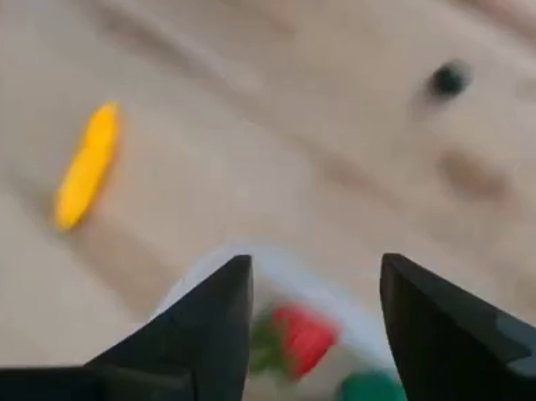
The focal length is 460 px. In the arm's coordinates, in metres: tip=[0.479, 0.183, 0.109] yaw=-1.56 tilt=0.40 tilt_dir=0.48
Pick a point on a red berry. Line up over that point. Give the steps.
Red berry: at (302, 339)
Going straight down, the gripper lands at: (346, 232)
Error right in the picture ≈ -0.020 m
Error up in the picture ≈ -0.050 m
Picture right, in the arm's axes = (cos(yaw), sin(yaw)) = (cos(-1.56), sin(-1.56)) = (0.011, -1.000)
Picture up, in the arm's axes = (-sin(yaw), cos(yaw)) = (1.000, 0.011)
Move = error right × picture right + error up × picture up = -0.020 × (0.011, -1.000) + (-0.050) × (1.000, 0.011) = (-0.050, 0.019) m
Goal = tip + move = (0.479, 0.183) + (-0.050, 0.019) = (0.429, 0.202) m
Distance to move = √((-0.050)² + 0.019²) = 0.053 m
Lined up before moving (within 0.02 m)? 0.053 ≥ 0.02, so no
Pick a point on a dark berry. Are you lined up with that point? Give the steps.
Dark berry: at (448, 78)
Going straight down, the gripper lands at: (346, 232)
Error right in the picture ≈ 0.047 m
Error up in the picture ≈ 0.070 m
Picture right, in the arm's axes = (cos(yaw), sin(yaw)) = (cos(-1.56), sin(-1.56)) = (0.011, -1.000)
Picture up, in the arm's axes = (-sin(yaw), cos(yaw)) = (1.000, 0.011)
Move = error right × picture right + error up × picture up = 0.047 × (0.011, -1.000) + 0.070 × (1.000, 0.011) = (0.071, -0.046) m
Goal = tip + move = (0.479, 0.183) + (0.071, -0.046) = (0.550, 0.137) m
Distance to move = √(0.071² + (-0.046)²) = 0.085 m
Lined up (within 0.02 m)? 0.085 ≥ 0.02, so no
